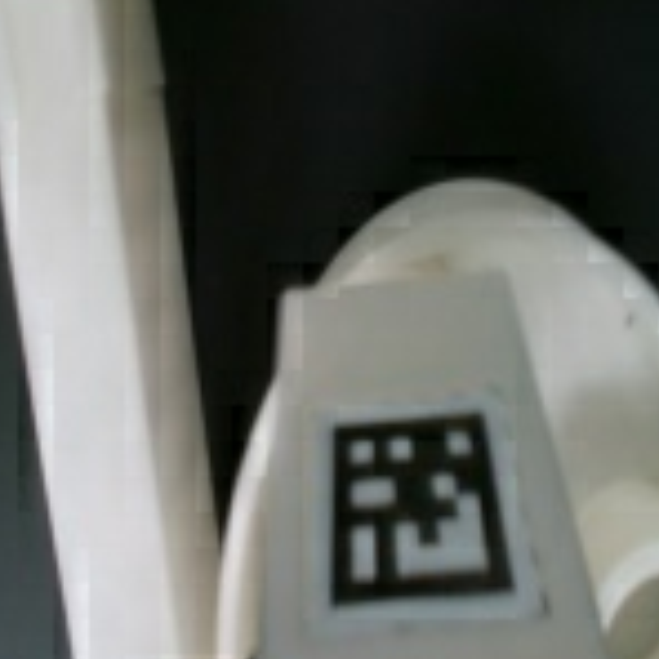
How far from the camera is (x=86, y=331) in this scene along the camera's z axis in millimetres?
128

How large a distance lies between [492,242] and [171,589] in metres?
0.07

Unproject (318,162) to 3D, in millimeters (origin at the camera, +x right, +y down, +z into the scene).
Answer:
(-2, -20, 151)

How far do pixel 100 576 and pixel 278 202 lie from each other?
0.06 meters

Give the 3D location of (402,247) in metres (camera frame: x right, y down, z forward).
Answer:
(0.013, -0.009, 0.129)

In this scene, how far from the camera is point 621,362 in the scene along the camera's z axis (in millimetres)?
137

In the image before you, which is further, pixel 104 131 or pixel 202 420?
pixel 202 420

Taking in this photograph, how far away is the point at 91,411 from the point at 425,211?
6.5 cm

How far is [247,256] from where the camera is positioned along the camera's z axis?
0.15 m

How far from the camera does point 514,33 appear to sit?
0.471 ft

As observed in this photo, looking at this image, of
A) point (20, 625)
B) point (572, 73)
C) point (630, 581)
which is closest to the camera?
point (630, 581)

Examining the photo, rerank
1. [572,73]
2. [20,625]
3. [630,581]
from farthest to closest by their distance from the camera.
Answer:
[20,625] > [572,73] > [630,581]

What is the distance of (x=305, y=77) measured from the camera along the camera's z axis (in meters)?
0.15

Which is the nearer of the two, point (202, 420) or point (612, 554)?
point (612, 554)

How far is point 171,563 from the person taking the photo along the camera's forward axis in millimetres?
134

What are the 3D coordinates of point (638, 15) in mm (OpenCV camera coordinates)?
(63, -36, 140)

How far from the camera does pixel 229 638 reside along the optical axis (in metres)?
0.14

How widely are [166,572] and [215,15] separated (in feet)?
0.21

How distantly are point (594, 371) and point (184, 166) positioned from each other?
0.293 feet

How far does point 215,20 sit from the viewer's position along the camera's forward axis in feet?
0.49

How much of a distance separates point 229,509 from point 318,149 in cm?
5.0

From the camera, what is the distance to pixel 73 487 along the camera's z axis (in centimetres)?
13.2

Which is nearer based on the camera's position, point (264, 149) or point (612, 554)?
point (612, 554)
